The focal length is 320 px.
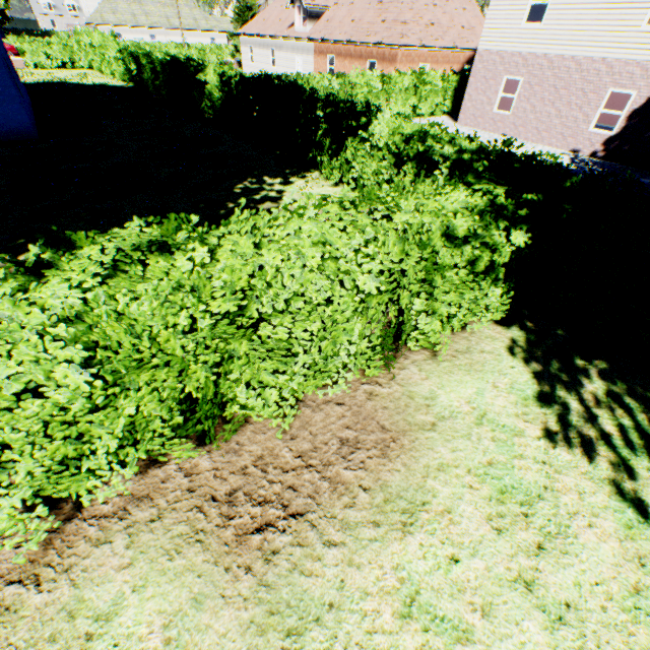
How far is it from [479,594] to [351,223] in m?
4.00

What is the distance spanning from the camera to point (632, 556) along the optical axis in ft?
10.5

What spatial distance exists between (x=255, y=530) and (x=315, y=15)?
37.0m

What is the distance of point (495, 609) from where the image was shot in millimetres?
2850

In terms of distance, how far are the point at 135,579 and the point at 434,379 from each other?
4060 millimetres

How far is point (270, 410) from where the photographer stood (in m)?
3.70

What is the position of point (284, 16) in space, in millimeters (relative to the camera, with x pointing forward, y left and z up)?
(31250, 3857, 29639)

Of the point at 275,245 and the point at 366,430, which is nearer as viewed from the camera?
the point at 275,245

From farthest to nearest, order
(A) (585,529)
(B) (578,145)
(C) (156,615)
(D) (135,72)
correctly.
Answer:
(D) (135,72)
(B) (578,145)
(A) (585,529)
(C) (156,615)

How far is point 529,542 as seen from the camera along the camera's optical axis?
10.7ft

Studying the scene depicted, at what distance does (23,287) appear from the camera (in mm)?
2795

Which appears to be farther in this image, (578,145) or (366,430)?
(578,145)

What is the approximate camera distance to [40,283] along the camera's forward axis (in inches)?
109

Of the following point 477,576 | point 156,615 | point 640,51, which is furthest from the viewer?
point 640,51

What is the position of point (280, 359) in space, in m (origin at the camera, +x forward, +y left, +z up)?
(3.20, 0.44, -0.34)

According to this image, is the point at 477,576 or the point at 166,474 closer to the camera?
the point at 477,576

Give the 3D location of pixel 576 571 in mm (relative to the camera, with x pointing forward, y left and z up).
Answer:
(3088, -2388, -2340)

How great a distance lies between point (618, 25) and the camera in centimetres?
1316

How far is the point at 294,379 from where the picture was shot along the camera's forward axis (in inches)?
148

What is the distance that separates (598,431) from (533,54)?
19.5 meters

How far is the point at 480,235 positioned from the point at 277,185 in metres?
8.23

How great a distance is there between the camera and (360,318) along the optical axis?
12.6 feet

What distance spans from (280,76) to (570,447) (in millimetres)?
17535
